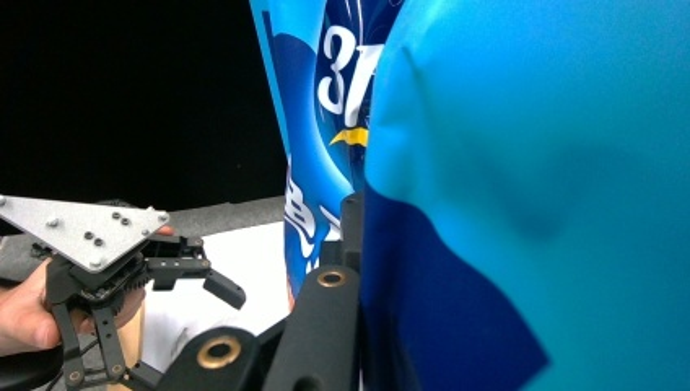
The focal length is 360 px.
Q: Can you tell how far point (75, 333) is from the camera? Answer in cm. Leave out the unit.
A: 23.4
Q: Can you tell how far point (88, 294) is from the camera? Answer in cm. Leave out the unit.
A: 24.1
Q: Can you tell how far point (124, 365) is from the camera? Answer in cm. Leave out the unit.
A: 23.2
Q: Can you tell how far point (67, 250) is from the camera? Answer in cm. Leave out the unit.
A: 21.6
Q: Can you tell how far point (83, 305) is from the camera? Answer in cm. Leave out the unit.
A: 24.7
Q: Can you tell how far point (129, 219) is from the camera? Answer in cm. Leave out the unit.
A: 23.9
